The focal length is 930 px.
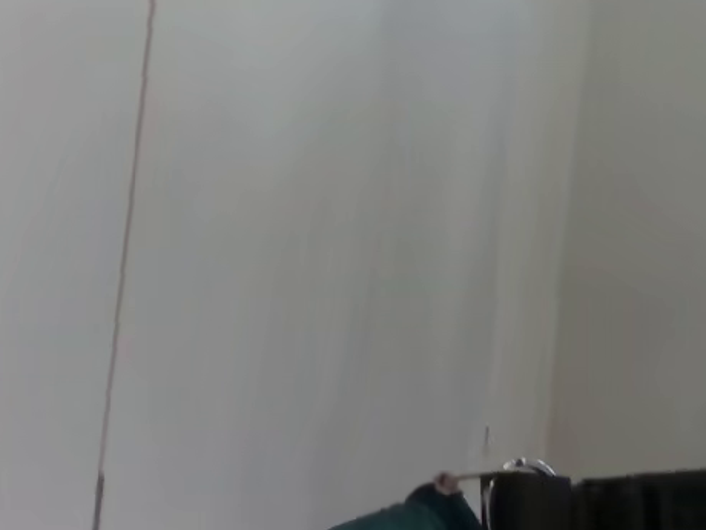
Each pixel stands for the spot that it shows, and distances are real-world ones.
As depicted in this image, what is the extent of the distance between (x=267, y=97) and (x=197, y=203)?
0.365 feet

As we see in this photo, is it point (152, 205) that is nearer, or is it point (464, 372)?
point (152, 205)

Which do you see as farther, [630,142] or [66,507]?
[630,142]

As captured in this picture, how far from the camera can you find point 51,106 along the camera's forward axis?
1.565 feet

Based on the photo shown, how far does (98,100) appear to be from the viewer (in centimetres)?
50.7

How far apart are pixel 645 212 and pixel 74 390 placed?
1.21 meters

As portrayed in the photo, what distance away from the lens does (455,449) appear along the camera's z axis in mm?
1069

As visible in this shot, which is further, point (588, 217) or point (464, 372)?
point (588, 217)

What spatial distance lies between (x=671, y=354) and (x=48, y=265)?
1208mm

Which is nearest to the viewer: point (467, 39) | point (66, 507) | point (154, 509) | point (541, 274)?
point (66, 507)

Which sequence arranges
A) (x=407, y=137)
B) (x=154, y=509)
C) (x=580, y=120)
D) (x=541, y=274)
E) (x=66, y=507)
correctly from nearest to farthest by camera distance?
1. (x=66, y=507)
2. (x=154, y=509)
3. (x=407, y=137)
4. (x=541, y=274)
5. (x=580, y=120)

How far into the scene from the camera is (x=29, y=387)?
473 millimetres

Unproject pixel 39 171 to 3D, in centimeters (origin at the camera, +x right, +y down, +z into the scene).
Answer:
(-15.6, -4.7, 47.2)

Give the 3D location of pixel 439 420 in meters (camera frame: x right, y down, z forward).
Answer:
(0.094, 0.169, 1.014)

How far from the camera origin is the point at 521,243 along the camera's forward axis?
1.28 meters

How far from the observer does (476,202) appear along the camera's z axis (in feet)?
3.58

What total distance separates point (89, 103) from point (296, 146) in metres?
0.22

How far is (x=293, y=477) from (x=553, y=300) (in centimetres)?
83.7

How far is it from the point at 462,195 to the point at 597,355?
0.60 metres

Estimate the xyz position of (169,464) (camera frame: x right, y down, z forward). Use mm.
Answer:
(-113, 123, 579)

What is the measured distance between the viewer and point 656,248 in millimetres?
1512

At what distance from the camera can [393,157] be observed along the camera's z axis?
2.827ft

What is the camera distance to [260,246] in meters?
0.66
